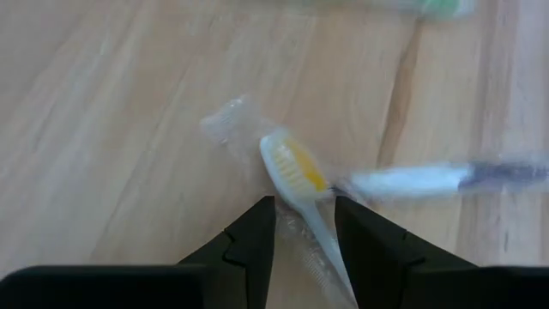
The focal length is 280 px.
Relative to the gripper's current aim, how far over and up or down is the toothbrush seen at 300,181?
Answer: 0.1 inches left, then 0.5 inches up
